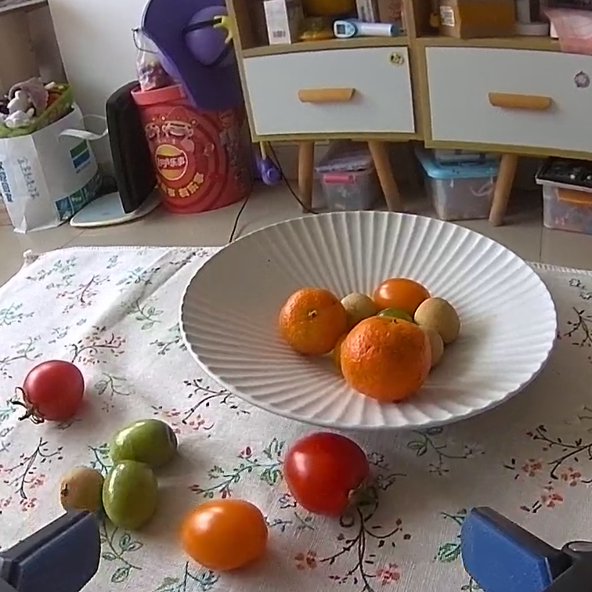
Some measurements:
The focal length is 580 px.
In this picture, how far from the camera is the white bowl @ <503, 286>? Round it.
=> 33 cm
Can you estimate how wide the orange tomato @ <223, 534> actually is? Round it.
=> 4 cm
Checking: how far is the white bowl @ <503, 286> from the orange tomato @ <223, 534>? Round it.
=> 22 cm
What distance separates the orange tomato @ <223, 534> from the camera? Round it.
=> 23 cm
